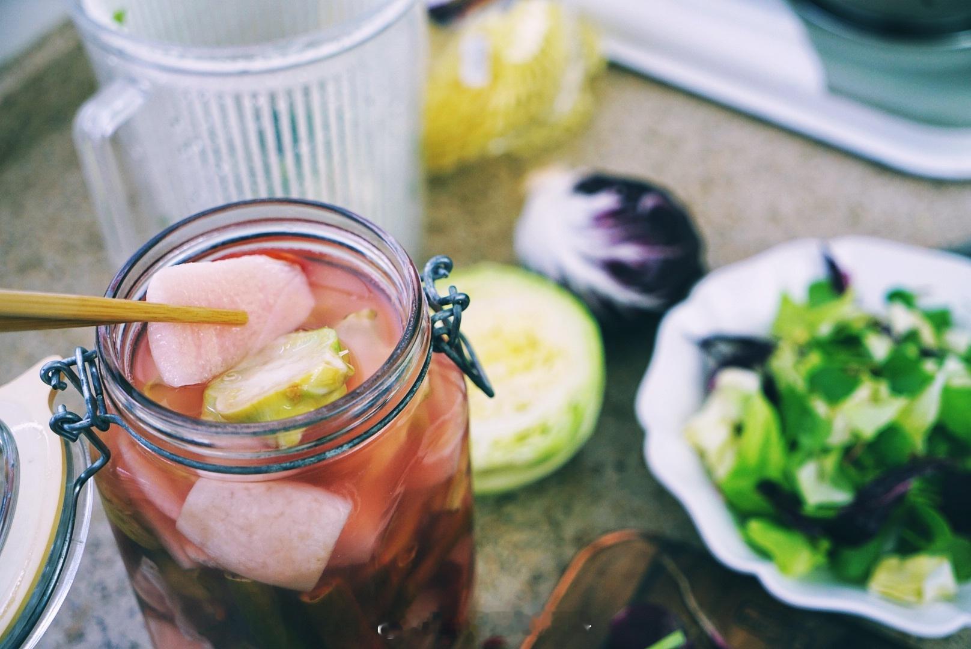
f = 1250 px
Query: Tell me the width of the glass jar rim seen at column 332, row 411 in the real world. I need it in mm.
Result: Just about 97 mm.
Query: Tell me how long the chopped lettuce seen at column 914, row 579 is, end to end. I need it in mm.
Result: I'd put the chopped lettuce seen at column 914, row 579 at 35 mm.
